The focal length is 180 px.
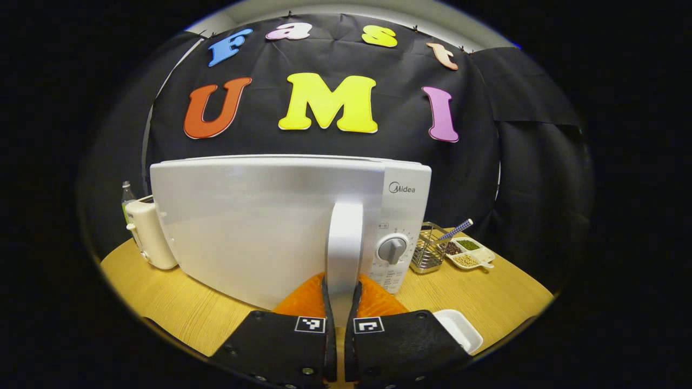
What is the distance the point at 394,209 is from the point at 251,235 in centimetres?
14.8

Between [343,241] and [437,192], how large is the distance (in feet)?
2.039

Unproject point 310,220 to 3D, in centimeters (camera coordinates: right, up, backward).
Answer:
(-2.7, -2.1, -13.4)

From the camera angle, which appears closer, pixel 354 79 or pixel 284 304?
pixel 284 304

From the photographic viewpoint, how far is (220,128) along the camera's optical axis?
0.452m

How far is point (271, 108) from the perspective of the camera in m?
0.485

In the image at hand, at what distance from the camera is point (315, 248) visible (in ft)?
0.463

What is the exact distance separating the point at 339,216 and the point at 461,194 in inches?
28.50

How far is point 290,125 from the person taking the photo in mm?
509

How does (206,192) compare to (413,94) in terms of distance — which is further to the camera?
(413,94)

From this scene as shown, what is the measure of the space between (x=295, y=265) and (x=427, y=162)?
1.970 ft

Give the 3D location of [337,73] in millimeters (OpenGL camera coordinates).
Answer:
(-25, 534, -496)

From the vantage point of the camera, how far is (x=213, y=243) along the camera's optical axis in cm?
14.6

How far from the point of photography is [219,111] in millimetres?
434

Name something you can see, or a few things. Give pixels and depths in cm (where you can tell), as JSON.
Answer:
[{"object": "white divided dish", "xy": [470, 254], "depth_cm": 32.3}, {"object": "wire basket", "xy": [427, 251]}, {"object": "bottle", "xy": [127, 197]}, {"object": "white microwave", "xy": [259, 227], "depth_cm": 13.8}, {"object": "checked stick", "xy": [457, 229], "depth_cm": 25.8}, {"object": "cream appliance", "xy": [148, 235]}]

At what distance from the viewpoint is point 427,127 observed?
1.810ft

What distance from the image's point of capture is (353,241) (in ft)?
0.357

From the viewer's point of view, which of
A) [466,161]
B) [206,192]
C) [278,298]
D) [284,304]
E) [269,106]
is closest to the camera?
[284,304]
